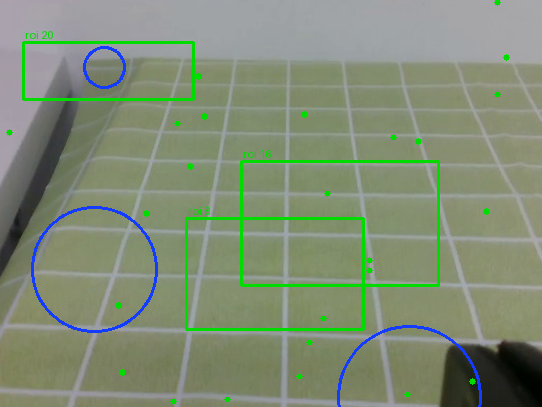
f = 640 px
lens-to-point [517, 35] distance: 62.0 centimetres
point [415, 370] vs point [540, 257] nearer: Point [415, 370]
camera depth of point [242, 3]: 61.0 centimetres
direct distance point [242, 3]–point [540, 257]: 36.1 centimetres
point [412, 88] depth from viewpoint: 59.1 centimetres
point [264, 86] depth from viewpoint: 59.6 centimetres
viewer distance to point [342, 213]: 43.5 centimetres
